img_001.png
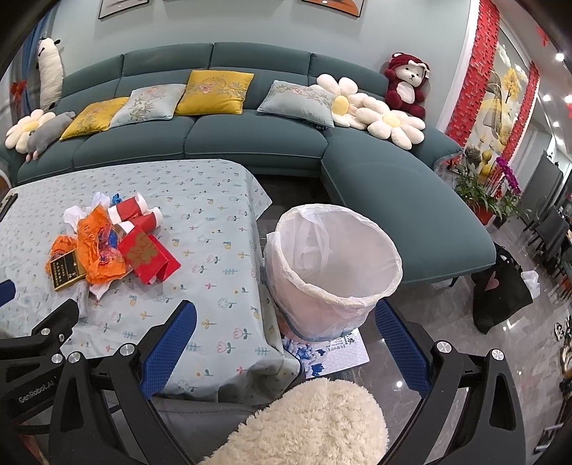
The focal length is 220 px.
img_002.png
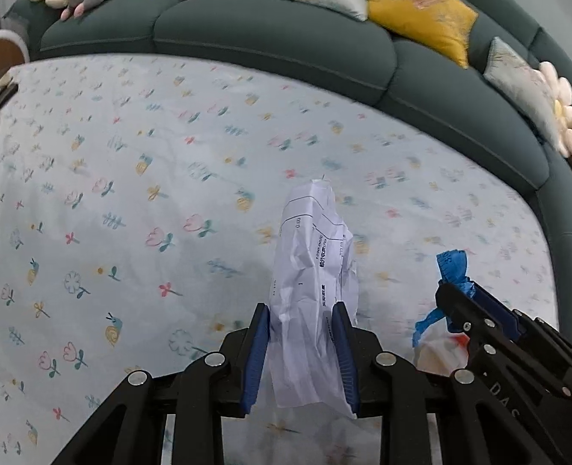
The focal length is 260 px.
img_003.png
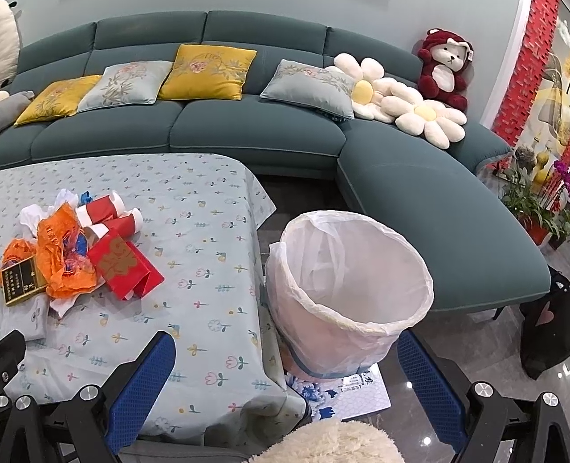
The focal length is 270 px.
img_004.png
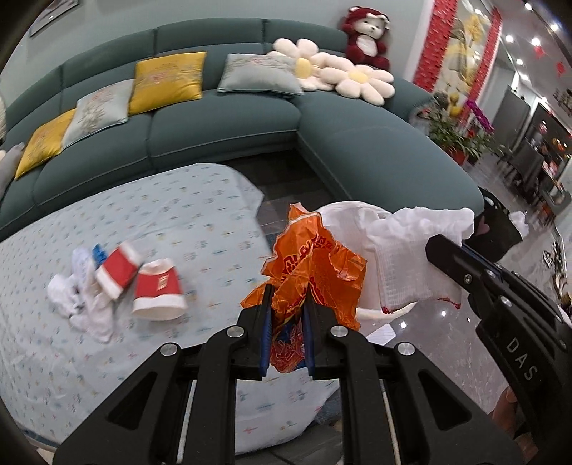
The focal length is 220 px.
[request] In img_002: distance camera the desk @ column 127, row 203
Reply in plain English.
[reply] Roughly 17.9 centimeters.
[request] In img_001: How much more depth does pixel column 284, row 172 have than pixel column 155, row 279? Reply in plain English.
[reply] 81.3 centimeters farther.
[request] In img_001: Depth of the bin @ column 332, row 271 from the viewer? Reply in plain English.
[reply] It's 55.6 centimeters away.
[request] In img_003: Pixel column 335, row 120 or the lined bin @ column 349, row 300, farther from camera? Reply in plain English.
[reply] Pixel column 335, row 120, by depth.
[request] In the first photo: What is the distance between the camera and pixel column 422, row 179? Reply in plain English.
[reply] Around 85.9 centimeters.
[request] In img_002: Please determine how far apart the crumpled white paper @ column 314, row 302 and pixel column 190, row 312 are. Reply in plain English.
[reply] It comes to 9.2 centimeters.
